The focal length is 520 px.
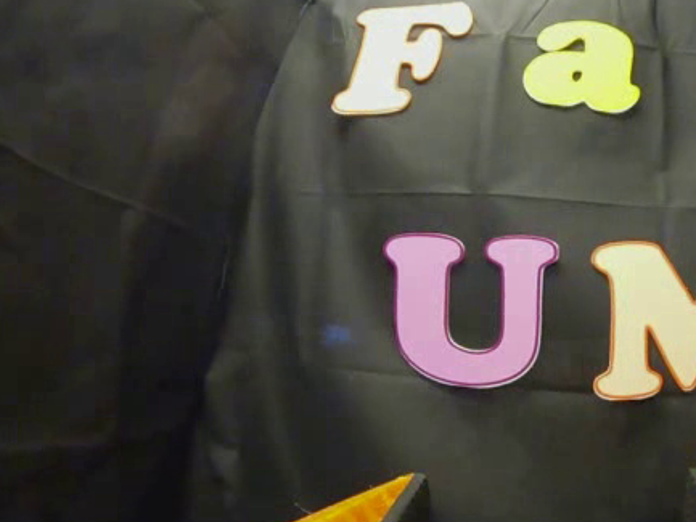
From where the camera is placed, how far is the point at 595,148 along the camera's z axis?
78.9 centimetres

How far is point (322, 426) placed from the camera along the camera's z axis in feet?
3.05

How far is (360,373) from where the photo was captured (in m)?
0.91

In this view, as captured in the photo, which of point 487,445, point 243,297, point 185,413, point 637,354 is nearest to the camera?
point 637,354

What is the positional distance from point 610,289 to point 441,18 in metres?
0.76

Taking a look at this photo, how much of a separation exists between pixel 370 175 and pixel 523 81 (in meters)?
0.36

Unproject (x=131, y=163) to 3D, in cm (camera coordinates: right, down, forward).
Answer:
(-34.9, -15.4, 72.7)

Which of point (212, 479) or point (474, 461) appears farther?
point (212, 479)

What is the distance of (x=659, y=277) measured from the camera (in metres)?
0.69

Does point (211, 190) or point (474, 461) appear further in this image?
point (211, 190)

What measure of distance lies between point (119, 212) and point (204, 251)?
0.26 meters

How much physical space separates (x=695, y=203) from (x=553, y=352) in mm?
376

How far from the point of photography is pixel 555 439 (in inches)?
28.52

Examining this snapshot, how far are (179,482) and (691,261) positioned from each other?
100.3cm

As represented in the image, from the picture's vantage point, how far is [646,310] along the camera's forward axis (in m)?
0.69

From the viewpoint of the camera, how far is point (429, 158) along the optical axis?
3.059ft

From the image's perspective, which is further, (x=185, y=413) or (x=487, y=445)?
(x=185, y=413)

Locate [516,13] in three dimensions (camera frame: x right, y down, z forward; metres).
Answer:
(0.316, -0.601, 0.923)

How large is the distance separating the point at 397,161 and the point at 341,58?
34.2 centimetres

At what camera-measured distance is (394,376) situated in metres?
0.88

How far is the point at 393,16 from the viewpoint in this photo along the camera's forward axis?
1059 millimetres

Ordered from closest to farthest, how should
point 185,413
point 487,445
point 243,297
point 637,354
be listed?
1. point 637,354
2. point 487,445
3. point 185,413
4. point 243,297

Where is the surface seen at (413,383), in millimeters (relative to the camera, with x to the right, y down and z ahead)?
(103, 238, 857)
